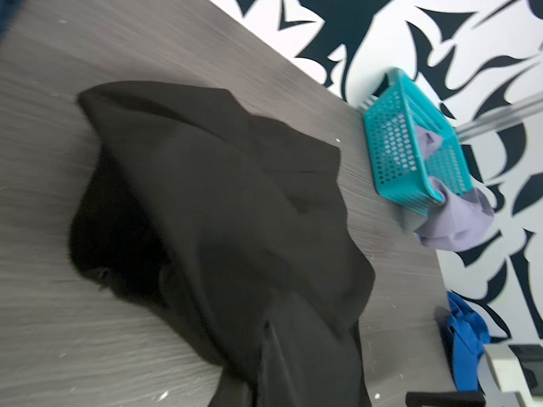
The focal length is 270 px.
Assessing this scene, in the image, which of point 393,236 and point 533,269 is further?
point 533,269

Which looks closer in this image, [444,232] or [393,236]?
[444,232]

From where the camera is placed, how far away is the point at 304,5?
42.9 cm

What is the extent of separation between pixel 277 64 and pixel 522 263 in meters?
0.696

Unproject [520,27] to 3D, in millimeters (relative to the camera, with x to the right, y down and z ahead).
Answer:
(450, -302, 514)

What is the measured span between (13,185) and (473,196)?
786mm

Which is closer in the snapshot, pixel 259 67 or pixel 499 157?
pixel 259 67

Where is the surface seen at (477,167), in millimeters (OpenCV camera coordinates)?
(545, -92, 766)

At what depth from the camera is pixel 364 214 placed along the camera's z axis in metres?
0.529

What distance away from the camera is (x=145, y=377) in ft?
0.678

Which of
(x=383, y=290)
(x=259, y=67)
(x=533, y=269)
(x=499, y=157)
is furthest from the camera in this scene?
(x=499, y=157)

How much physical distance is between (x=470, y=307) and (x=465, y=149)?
1.282 ft

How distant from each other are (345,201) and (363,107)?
0.951 feet

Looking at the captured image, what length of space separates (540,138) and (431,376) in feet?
1.917

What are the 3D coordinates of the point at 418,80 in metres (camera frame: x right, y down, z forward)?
(0.320, -0.256, 0.609)

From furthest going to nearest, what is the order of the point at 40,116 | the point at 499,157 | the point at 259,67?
the point at 499,157 > the point at 259,67 > the point at 40,116

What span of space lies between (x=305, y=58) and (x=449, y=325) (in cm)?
59.2

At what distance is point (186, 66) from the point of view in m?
0.317

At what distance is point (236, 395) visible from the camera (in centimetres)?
6.6

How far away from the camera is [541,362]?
26.1 centimetres

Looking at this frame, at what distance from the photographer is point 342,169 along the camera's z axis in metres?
0.514

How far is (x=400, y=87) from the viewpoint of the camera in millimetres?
559

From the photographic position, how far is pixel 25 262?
0.170 metres
